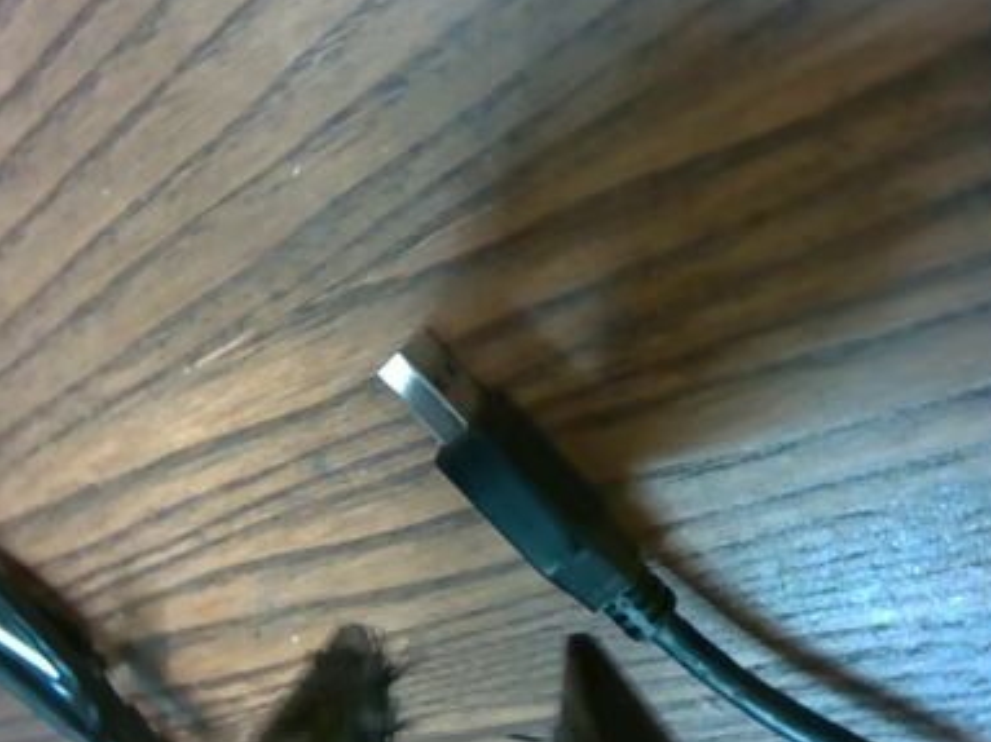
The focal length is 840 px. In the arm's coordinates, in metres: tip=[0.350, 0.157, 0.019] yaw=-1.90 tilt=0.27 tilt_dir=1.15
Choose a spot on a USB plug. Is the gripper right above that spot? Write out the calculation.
USB plug: at (518, 487)
Spot straight below the gripper: (519, 581)
Gap right in the picture ~ 0.000 m
Gap up in the picture ~ 0.014 m
Picture right, in the arm's axes = (cos(yaw), sin(yaw)) = (cos(-1.90), sin(-1.90)) = (-0.323, -0.946)
Picture up, in the arm's axes = (-sin(yaw), cos(yaw)) = (0.946, -0.323)
Move = gap right * picture right + gap up * picture up = 0.000 * (-0.323, -0.946) + 0.014 * (0.946, -0.323) = (0.013, -0.005) m
Target = tip + move = (0.350, 0.157) + (0.013, -0.005) = (0.363, 0.152) m
Length of the move = sqrt(0.013**2 + (-0.005)**2) = 0.014 m
Lined up (within 0.02 m)? 0.014 < 0.02, so yes
